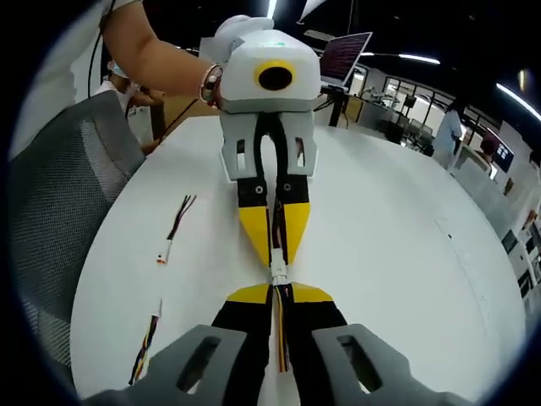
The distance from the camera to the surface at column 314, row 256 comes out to 6.9 inches.
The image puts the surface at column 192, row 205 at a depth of 8.0 inches.
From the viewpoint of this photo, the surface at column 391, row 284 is 6.1 inches away.
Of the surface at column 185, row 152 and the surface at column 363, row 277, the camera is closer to the surface at column 363, row 277.
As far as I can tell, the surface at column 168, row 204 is 7.8 inches from the camera.
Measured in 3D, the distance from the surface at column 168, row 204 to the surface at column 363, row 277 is 9.7 inches.
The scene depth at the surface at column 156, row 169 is 9.9 inches.
